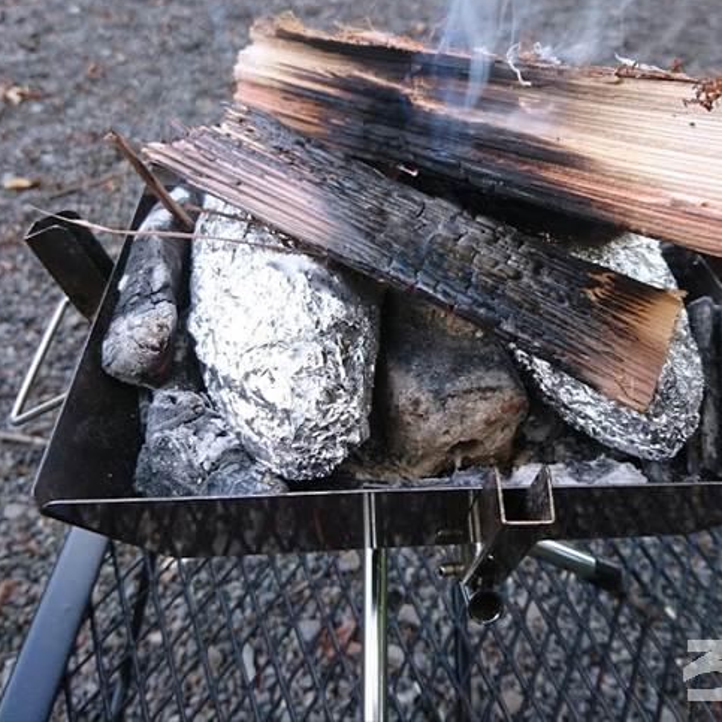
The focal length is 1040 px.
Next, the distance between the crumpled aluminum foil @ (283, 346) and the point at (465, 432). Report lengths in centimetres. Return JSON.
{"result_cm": 9.8}
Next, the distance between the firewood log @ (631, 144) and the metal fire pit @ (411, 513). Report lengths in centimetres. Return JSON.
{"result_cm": 20.0}
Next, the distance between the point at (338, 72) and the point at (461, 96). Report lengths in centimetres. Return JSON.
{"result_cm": 7.6}
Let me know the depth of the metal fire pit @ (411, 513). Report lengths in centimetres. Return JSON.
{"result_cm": 43.3}
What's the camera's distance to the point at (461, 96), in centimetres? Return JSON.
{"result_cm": 54.4}
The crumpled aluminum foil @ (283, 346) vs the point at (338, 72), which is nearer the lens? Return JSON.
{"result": "crumpled aluminum foil @ (283, 346)"}
